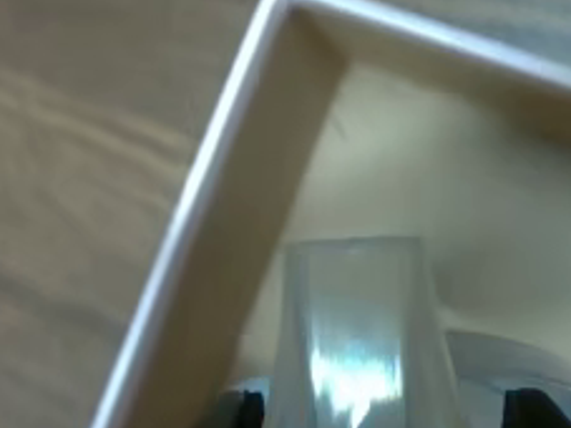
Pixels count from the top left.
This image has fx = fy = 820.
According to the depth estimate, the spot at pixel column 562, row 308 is 28 centimetres from the camera.
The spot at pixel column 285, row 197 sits 29 centimetres from the camera.
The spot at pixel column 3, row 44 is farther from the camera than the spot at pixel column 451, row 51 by 14 centimetres.
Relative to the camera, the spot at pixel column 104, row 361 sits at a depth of 32 centimetres.
